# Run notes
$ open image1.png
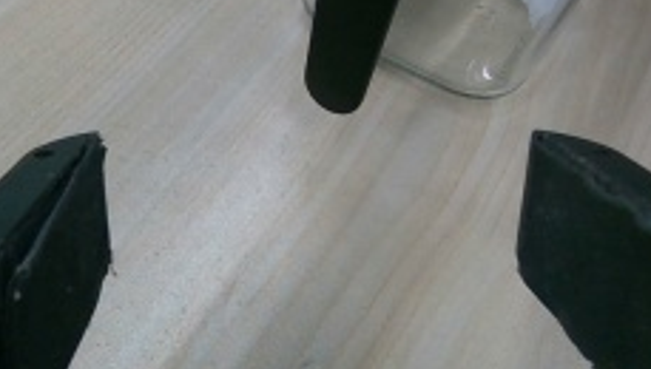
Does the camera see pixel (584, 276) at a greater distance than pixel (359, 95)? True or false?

false

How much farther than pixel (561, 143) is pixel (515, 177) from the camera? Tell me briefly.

2.9 inches behind.

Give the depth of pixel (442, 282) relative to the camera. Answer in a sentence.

It's about 5.9 inches away.

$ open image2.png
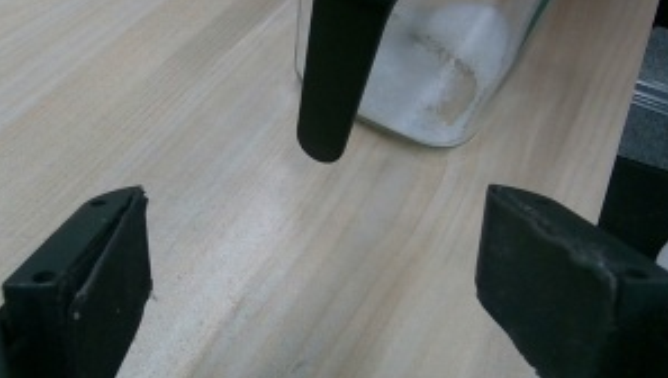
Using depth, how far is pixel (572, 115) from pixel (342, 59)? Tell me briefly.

Straight line: 4.7 inches.

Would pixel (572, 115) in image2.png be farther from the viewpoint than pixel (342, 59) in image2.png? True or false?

true

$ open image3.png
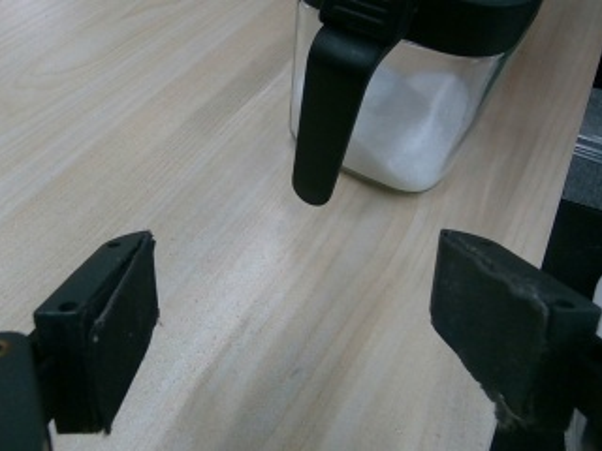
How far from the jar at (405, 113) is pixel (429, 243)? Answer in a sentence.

My estimate is 2.1 inches.

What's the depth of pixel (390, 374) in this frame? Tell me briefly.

Roughly 5.3 inches.

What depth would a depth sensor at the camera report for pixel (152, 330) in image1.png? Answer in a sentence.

Pixel (152, 330) in image1.png sits about 5.4 inches away.

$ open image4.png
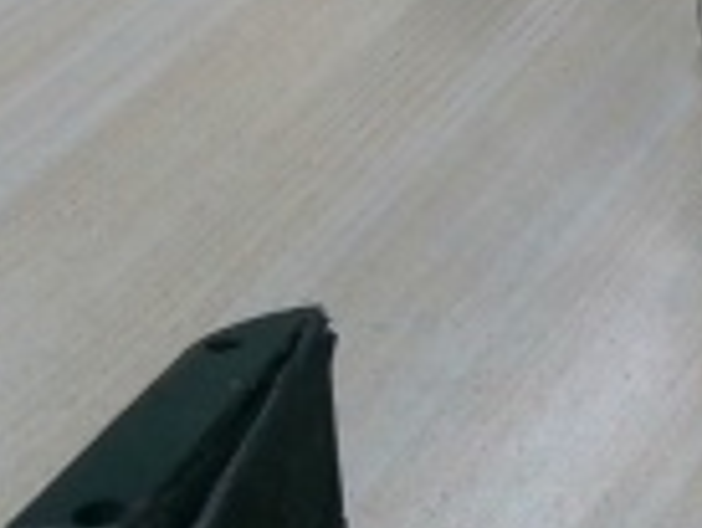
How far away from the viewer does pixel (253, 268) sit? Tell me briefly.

Somewhere near 6.9 inches.

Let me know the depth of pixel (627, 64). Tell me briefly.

Roughly 7.3 inches from the viewpoint.

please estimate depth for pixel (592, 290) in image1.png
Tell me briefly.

Roughly 3.4 inches from the viewpoint.

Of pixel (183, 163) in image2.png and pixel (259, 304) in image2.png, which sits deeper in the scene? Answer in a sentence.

The farther one is pixel (183, 163) in image2.png.

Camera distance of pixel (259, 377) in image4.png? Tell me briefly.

Depth: 3.4 inches.

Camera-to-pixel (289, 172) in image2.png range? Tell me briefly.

6.5 inches or so.

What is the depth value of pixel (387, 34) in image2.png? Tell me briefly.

Roughly 5.7 inches from the viewpoint.

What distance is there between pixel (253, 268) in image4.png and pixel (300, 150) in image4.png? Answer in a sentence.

It comes to 0.9 inches.

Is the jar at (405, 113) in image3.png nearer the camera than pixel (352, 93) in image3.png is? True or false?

false

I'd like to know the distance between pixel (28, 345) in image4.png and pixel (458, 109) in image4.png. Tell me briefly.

Just about 2.9 inches.

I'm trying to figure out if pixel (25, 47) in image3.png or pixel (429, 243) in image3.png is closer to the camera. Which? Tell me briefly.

Going with pixel (429, 243) in image3.png.

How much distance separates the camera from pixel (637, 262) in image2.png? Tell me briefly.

About 2.9 inches.

